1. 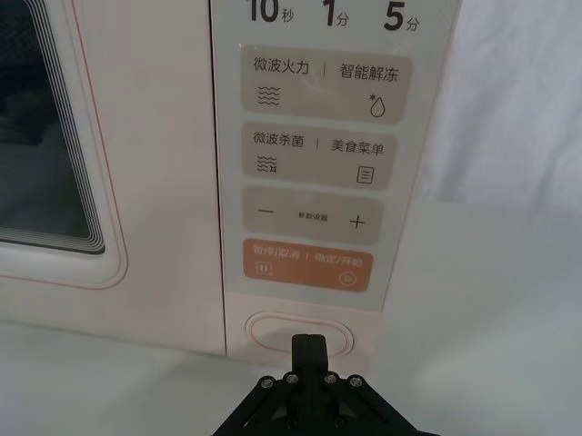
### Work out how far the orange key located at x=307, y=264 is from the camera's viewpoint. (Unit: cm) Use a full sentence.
Along the camera's viewing axis, the orange key located at x=307, y=264 is 16.5 cm out.

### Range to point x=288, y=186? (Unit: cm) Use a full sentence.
The camera is separated from point x=288, y=186 by 14.7 cm.

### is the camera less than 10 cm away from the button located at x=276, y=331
no

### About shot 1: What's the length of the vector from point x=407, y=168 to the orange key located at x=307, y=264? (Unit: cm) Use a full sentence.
The distance from point x=407, y=168 to the orange key located at x=307, y=264 is 6.2 cm.

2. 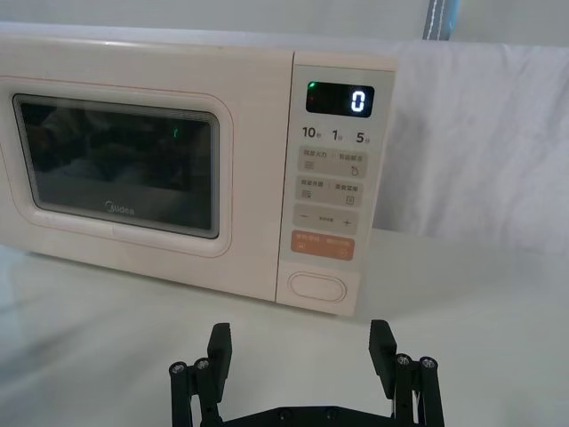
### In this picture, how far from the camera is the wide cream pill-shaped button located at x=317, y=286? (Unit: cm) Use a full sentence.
The wide cream pill-shaped button located at x=317, y=286 has a depth from the camera of 34.6 cm.

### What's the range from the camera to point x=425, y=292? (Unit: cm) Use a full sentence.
Point x=425, y=292 lies at roughly 43.1 cm from the camera.

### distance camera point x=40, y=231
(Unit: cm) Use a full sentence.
The camera is separated from point x=40, y=231 by 40.4 cm.

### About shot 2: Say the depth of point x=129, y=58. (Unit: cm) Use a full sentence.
The distance between the lens and point x=129, y=58 is 30.2 cm.

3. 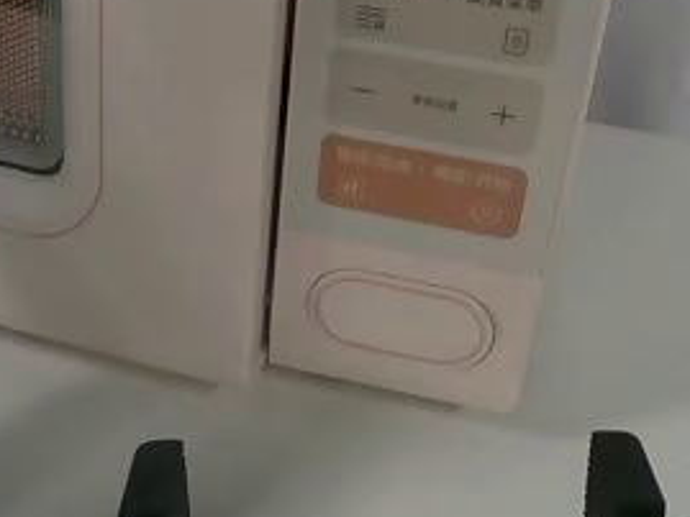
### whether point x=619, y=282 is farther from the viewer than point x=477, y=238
yes

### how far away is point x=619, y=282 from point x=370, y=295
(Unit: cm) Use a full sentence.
The direct distance between point x=370, y=295 and point x=619, y=282 works out to 15.2 cm.

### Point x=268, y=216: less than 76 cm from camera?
yes

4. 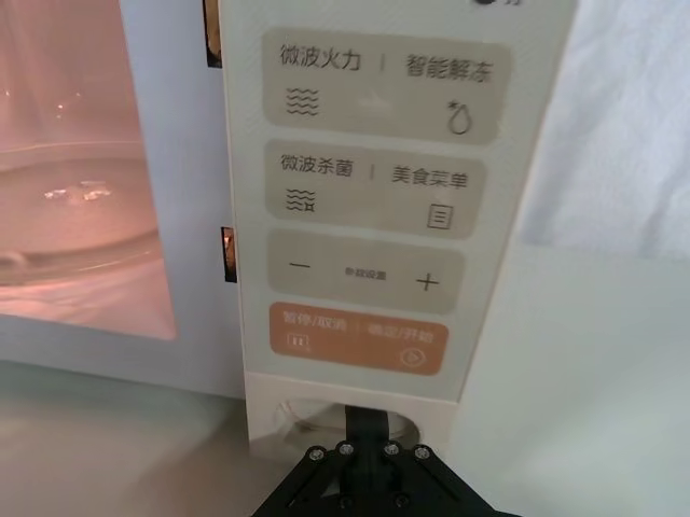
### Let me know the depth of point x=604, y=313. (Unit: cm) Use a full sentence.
Point x=604, y=313 is at a depth of 32.3 cm.

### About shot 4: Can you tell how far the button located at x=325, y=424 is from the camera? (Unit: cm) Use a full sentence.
Measured from the camera, the button located at x=325, y=424 is 16.7 cm away.

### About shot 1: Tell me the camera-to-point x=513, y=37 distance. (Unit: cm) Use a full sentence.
From the lens, point x=513, y=37 is about 40.8 cm away.

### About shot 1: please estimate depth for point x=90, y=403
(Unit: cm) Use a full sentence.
The distance between the lens and point x=90, y=403 is 19.3 cm.

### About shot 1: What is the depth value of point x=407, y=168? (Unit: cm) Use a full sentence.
The depth of point x=407, y=168 is 13.6 cm.

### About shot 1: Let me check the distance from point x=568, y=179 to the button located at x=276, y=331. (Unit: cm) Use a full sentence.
Taking depth into account, point x=568, y=179 and the button located at x=276, y=331 are 48.5 cm apart.

